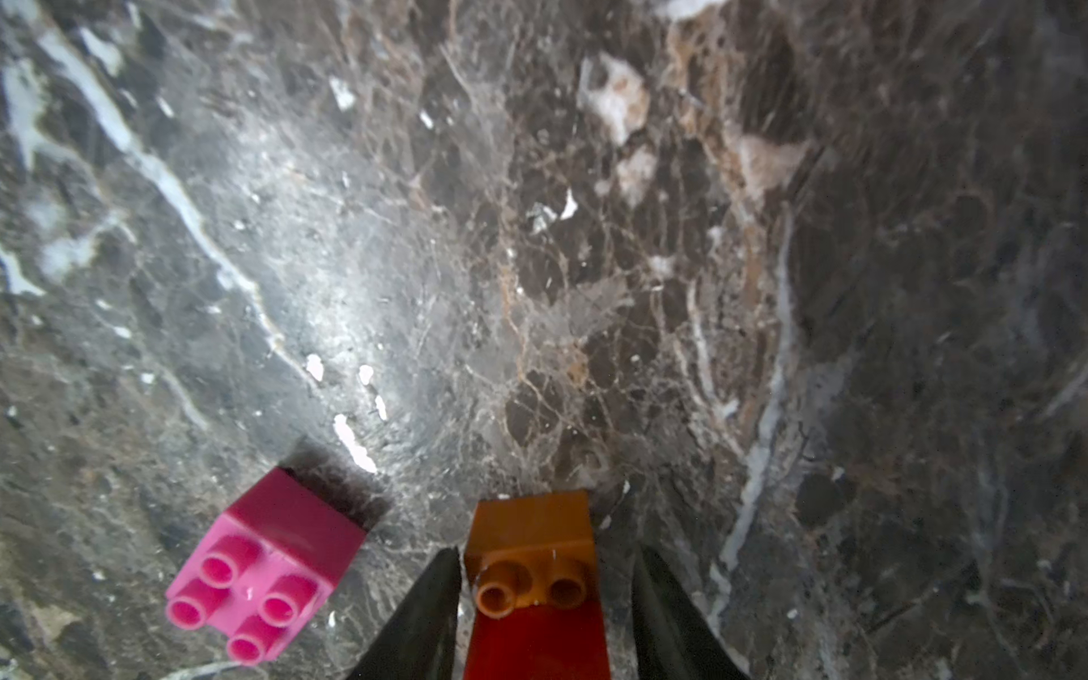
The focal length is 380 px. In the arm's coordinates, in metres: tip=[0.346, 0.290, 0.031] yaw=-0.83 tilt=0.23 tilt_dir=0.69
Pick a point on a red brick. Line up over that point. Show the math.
Red brick: at (535, 641)
Where the gripper would land: (540, 567)
Offset right in the picture ~ -0.001 m
Offset up in the picture ~ -0.009 m
Picture right, in the arm's axes = (cos(yaw), sin(yaw)) = (cos(-0.83), sin(-0.83)) = (0.675, -0.738)
Picture up, in the arm's axes = (-sin(yaw), cos(yaw)) = (0.738, 0.675)
Move = offset right * picture right + offset up * picture up = -0.001 * (0.675, -0.738) + (-0.009) * (0.738, 0.675) = (-0.007, -0.005) m
Goal = tip + move = (0.346, 0.290) + (-0.007, -0.005) = (0.339, 0.285) m
Length of the move = sqrt((-0.007)**2 + (-0.005)**2) = 0.009 m
Already lined up (within 0.02 m)? 0.009 < 0.02, so yes
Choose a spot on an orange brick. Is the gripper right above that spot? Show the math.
Orange brick: at (531, 530)
Where the gripper would land: (540, 567)
Offset right in the picture ~ -0.002 m
Offset up in the picture ~ 0.008 m
Picture right, in the arm's axes = (cos(yaw), sin(yaw)) = (cos(-0.83), sin(-0.83)) = (0.675, -0.738)
Picture up, in the arm's axes = (-sin(yaw), cos(yaw)) = (0.738, 0.675)
Move = offset right * picture right + offset up * picture up = -0.002 * (0.675, -0.738) + 0.008 * (0.738, 0.675) = (0.005, 0.007) m
Goal = tip + move = (0.346, 0.290) + (0.005, 0.007) = (0.351, 0.297) m
Length of the move = sqrt(0.005**2 + 0.007**2) = 0.009 m
Lined up (within 0.02 m)? 0.009 < 0.02, so yes
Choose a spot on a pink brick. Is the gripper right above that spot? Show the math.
Pink brick: at (264, 570)
Where the gripper would land: (540, 567)
Offset right in the picture ~ -0.068 m
Offset up in the picture ~ 0.000 m
Picture right, in the arm's axes = (cos(yaw), sin(yaw)) = (cos(-0.83), sin(-0.83)) = (0.675, -0.738)
Picture up, in the arm's axes = (-sin(yaw), cos(yaw)) = (0.738, 0.675)
Move = offset right * picture right + offset up * picture up = -0.068 * (0.675, -0.738) + 0.000 * (0.738, 0.675) = (-0.046, 0.050) m
Goal = tip + move = (0.346, 0.290) + (-0.046, 0.050) = (0.300, 0.340) m
Length of the move = sqrt((-0.046)**2 + 0.050**2) = 0.068 m
Lined up (within 0.02 m)? 0.068 >= 0.02, so no
